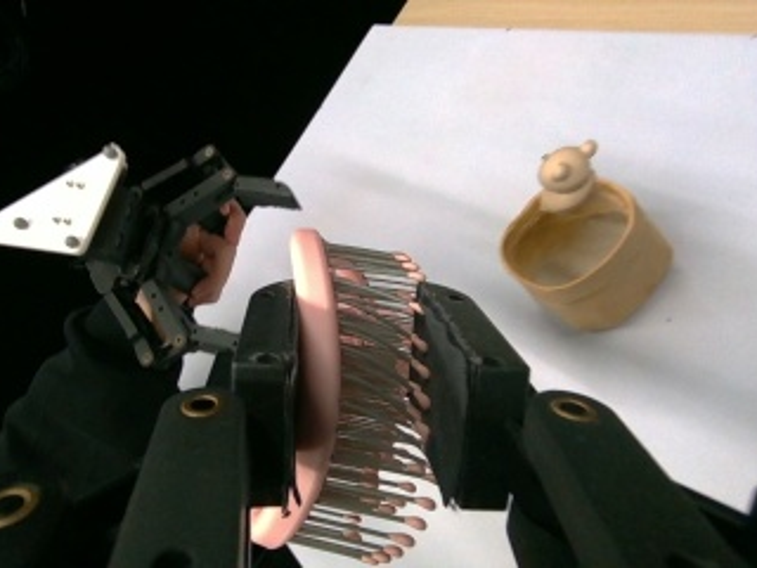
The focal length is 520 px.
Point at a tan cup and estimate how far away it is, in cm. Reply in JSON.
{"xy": [585, 254], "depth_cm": 34.8}
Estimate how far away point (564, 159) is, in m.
0.286
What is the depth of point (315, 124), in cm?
63.6
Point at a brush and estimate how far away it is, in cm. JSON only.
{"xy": [356, 415], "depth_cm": 10.5}
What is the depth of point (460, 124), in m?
0.484
